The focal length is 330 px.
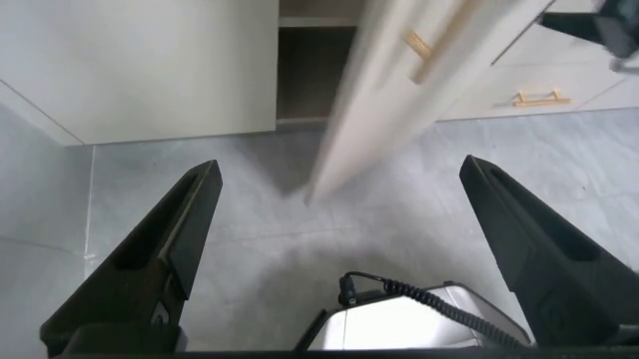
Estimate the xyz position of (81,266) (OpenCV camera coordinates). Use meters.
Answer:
(-0.497, 0.176, 0.653)

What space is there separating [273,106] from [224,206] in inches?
11.30

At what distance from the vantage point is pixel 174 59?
44.1cm

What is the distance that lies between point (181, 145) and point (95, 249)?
29.5 cm

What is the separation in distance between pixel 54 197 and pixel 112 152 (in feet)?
0.61

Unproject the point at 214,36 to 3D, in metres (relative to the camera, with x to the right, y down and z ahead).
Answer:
(-0.138, -0.193, 0.416)

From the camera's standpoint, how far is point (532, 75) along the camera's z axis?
674 millimetres

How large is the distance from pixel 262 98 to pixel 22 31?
320 millimetres

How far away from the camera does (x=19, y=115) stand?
0.49 meters

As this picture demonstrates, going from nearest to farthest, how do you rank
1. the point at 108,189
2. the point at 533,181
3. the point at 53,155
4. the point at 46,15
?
the point at 46,15 → the point at 53,155 → the point at 108,189 → the point at 533,181

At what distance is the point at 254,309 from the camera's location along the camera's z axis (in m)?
0.71

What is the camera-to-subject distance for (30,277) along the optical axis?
506 mm

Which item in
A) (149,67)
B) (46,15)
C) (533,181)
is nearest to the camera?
(46,15)

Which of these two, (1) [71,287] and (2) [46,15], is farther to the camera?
(1) [71,287]

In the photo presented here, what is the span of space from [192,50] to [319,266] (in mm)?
531

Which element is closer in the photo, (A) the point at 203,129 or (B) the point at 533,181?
(A) the point at 203,129

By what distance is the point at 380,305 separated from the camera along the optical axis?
49.9 centimetres

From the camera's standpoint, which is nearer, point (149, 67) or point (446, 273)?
point (149, 67)

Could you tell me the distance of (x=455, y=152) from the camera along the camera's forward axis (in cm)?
91.0

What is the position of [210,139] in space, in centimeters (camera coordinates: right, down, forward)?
(-26.6, -10.7, 78.0)

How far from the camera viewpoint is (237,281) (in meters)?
0.72

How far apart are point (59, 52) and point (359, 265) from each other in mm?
678

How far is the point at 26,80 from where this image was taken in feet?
1.39
